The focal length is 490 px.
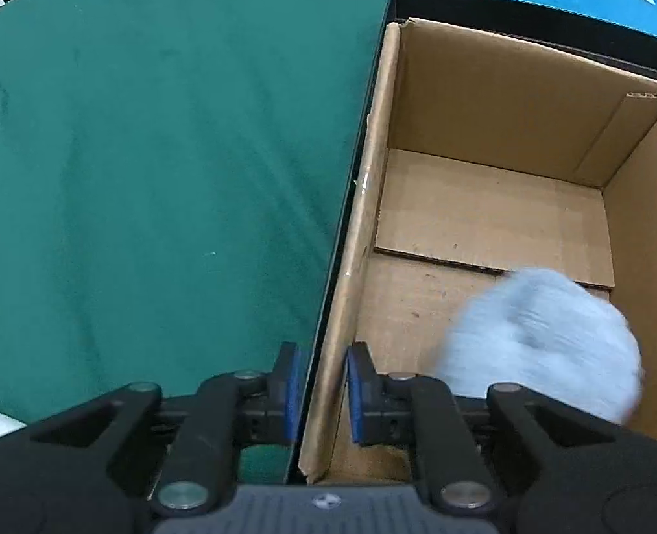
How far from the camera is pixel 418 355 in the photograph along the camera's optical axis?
21.2 centimetres

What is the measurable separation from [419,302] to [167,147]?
18.0 cm

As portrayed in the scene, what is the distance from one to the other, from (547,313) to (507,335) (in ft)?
0.054

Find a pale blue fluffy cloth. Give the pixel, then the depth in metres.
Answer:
(545,342), 0.152 metres

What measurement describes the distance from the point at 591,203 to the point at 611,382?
0.424ft

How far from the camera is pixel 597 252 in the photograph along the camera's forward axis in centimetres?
22.6

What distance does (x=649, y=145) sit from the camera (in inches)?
7.51

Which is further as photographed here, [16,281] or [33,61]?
[33,61]

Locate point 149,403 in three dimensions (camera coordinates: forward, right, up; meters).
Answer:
(0.086, -0.034, -0.027)

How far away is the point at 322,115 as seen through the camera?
0.287m

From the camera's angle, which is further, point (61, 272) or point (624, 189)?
point (61, 272)

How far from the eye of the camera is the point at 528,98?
0.201 m

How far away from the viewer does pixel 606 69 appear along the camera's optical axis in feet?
0.570

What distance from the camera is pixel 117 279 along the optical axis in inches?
9.83

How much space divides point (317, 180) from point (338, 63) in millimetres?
96

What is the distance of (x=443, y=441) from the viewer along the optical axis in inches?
2.99

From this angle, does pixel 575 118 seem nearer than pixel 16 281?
Yes

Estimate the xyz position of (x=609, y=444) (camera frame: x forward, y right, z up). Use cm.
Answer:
(6.6, 4.6, -3.0)

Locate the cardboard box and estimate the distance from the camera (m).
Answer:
(656, 220), 0.184 m
